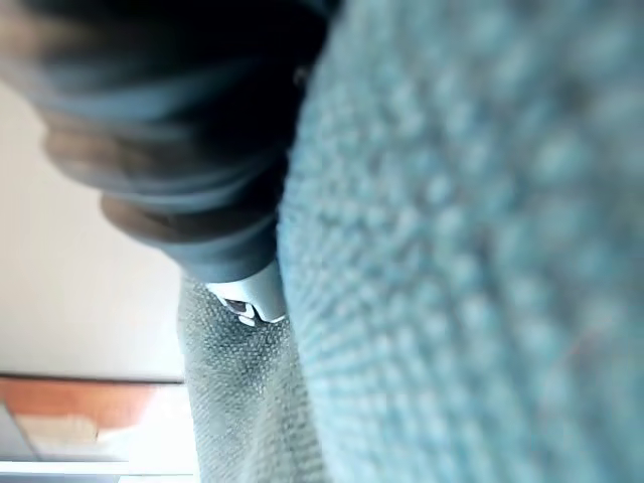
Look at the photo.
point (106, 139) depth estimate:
7 centimetres
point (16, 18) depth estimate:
4 centimetres
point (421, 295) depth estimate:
5 centimetres
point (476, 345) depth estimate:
5 centimetres
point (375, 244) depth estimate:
6 centimetres
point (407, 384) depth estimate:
6 centimetres
